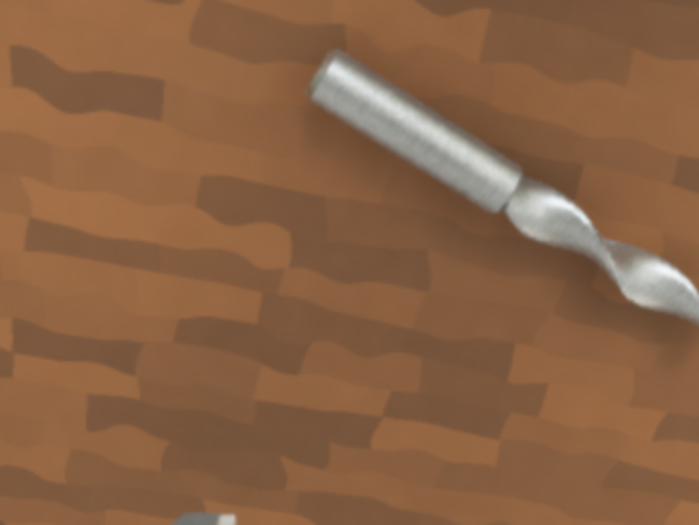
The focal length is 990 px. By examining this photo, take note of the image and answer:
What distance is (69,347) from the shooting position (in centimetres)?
25.3

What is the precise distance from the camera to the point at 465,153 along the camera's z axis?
21.2cm

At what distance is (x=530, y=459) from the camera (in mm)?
259

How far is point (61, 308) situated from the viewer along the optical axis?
9.77 inches

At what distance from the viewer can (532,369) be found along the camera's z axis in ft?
0.811

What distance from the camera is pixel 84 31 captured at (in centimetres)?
21.8

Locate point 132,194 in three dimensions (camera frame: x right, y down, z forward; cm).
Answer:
(-5.0, -1.6, 23.4)

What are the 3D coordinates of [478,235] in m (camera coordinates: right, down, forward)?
(0.031, -0.006, 0.232)

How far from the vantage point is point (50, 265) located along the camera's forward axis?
24.3cm

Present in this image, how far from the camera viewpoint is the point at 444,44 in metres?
0.214

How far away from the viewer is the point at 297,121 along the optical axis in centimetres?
22.3
